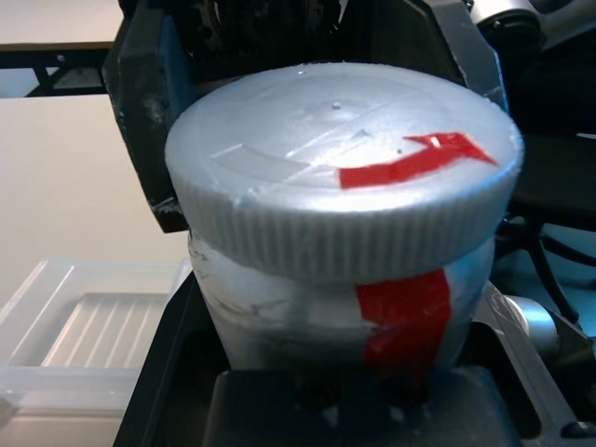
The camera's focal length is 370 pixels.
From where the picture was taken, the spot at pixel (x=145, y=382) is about 8 centimetres away.
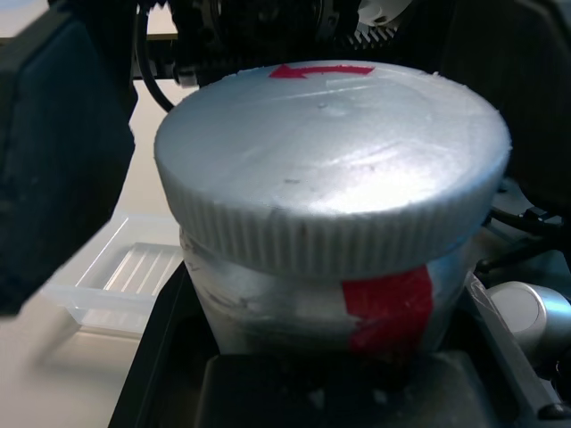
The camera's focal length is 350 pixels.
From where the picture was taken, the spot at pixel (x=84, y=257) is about 30 centimetres away.
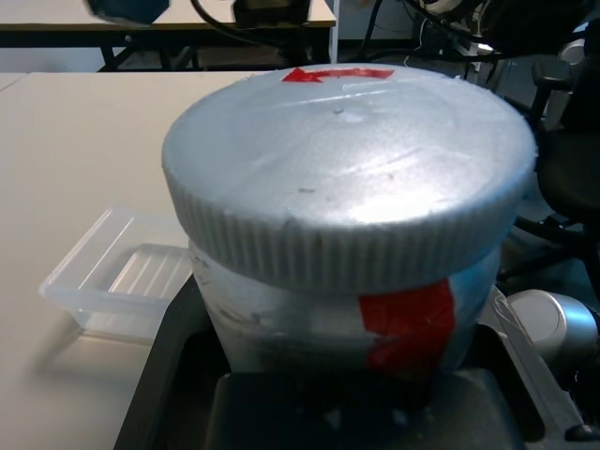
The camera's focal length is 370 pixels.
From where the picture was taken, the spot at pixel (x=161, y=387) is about 7 centimetres away.
